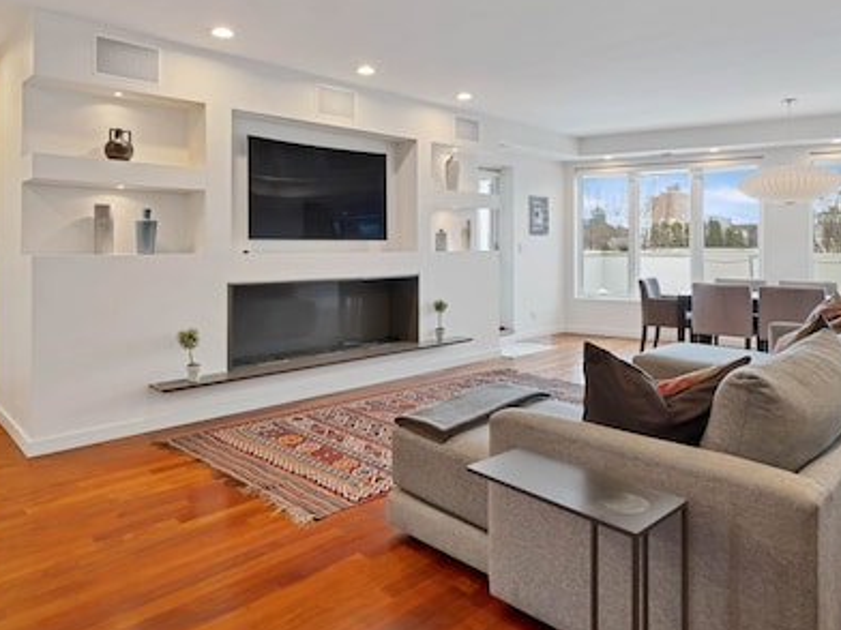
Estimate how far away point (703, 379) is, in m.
1.963
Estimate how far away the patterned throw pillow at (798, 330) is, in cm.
314.8
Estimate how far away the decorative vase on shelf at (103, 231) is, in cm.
407.8
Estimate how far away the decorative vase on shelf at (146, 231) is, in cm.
424.6
